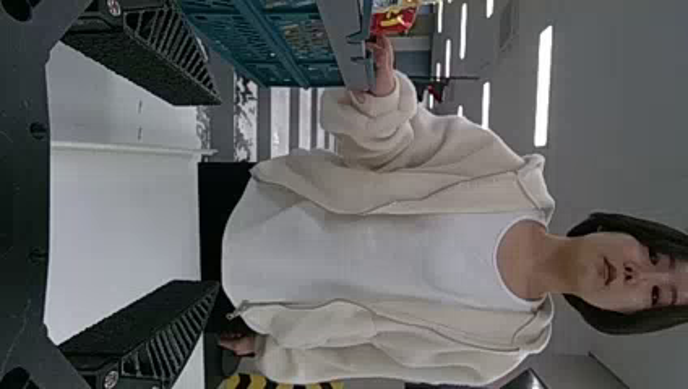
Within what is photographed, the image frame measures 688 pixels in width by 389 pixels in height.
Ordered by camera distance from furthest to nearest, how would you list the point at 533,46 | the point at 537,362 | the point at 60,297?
the point at 533,46 > the point at 537,362 > the point at 60,297

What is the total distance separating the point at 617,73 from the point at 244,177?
3.02 meters

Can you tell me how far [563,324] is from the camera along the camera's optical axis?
10.482 feet

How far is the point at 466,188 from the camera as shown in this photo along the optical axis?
0.61m

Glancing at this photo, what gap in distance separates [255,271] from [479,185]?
1.383ft

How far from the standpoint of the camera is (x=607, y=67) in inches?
106.10

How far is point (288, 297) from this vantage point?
2.044 ft

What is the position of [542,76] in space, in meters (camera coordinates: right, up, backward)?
(2.118, 1.240, -3.726)

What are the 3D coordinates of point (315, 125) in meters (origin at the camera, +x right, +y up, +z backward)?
(-0.389, 0.916, -4.792)

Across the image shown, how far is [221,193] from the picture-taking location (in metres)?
0.71

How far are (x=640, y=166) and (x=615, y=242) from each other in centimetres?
230.4

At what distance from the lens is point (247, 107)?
8.512 feet

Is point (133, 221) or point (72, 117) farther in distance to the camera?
point (133, 221)

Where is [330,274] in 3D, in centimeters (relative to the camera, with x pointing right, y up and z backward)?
(-2.4, -14.2, -60.8)

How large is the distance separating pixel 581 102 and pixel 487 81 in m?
3.15

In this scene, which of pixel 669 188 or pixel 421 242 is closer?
pixel 421 242

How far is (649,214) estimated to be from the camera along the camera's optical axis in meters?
2.21

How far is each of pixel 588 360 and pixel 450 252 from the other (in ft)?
9.63

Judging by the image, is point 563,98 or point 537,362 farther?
point 563,98

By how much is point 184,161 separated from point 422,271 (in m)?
0.44

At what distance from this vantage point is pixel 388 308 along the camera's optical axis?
23.36 inches

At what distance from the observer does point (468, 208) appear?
1.999ft

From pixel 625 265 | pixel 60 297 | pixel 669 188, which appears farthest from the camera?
pixel 669 188
